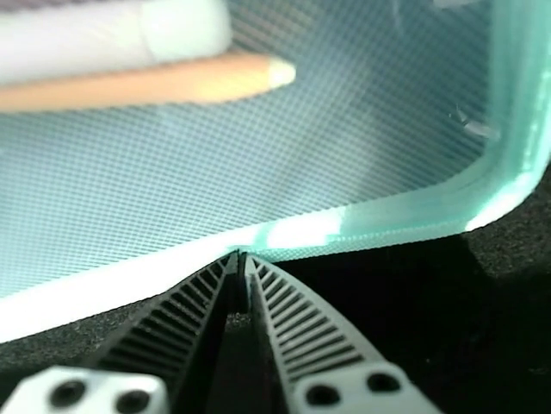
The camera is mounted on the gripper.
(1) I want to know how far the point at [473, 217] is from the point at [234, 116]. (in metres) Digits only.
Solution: 0.099
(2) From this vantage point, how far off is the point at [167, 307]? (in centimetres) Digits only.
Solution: 11.8
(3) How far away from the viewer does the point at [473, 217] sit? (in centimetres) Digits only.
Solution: 15.1
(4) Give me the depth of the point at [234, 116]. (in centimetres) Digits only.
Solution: 13.6
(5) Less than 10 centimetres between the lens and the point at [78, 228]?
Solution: No
